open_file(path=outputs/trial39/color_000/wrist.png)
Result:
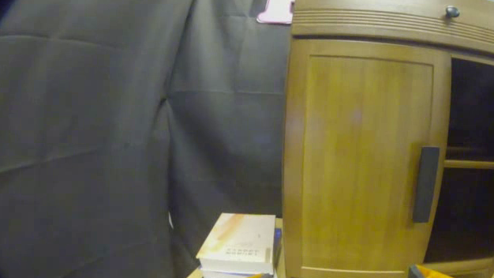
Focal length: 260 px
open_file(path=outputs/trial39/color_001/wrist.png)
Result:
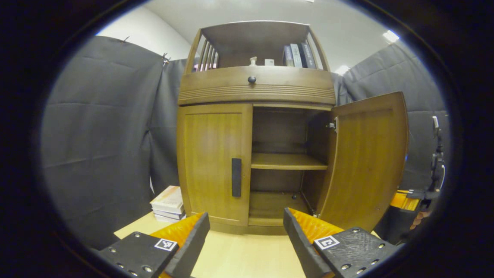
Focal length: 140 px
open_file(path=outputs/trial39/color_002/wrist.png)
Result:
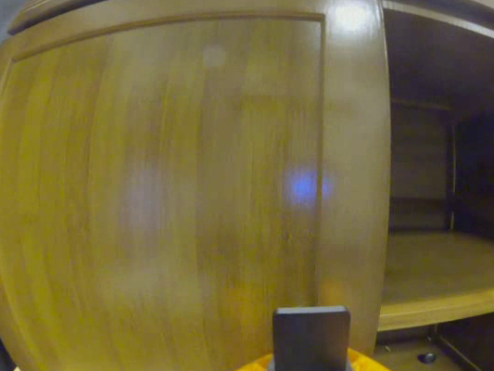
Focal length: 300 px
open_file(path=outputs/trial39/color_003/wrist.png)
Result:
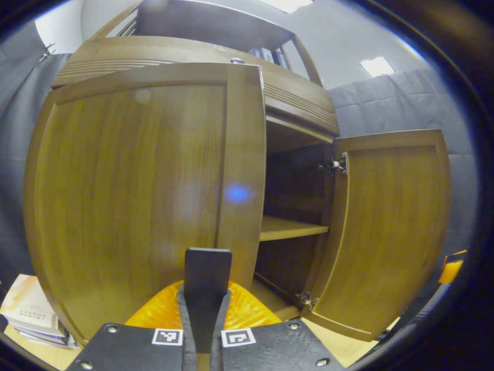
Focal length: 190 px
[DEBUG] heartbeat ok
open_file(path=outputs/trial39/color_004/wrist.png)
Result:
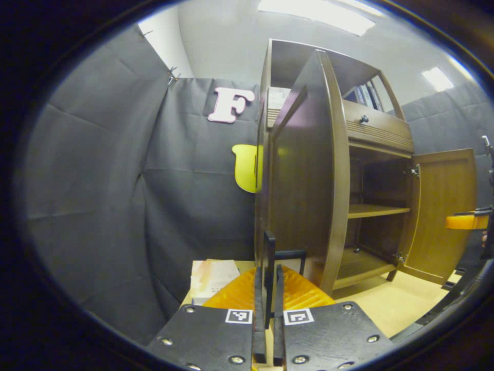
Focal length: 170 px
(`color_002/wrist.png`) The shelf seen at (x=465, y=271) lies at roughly 218 mm from the camera.
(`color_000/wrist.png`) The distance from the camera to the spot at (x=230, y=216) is 797 mm.
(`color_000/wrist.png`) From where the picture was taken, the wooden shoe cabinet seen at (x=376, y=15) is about 360 mm away.
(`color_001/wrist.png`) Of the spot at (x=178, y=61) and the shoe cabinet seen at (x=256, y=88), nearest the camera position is the shoe cabinet seen at (x=256, y=88).
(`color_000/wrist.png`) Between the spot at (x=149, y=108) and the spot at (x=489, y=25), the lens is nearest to the spot at (x=489, y=25).
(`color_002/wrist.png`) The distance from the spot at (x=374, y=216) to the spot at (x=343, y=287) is 45 mm.
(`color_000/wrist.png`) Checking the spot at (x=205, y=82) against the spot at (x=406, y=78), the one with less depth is the spot at (x=406, y=78).
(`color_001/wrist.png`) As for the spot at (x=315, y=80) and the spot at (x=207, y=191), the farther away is the spot at (x=207, y=191).
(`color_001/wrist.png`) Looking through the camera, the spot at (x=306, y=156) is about 663 mm away.
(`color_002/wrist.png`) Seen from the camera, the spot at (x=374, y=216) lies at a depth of 138 mm.
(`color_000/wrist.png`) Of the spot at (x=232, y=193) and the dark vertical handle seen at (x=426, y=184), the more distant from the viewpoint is the spot at (x=232, y=193).
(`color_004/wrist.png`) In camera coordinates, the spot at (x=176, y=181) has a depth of 344 mm.
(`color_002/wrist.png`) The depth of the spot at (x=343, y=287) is 139 mm.
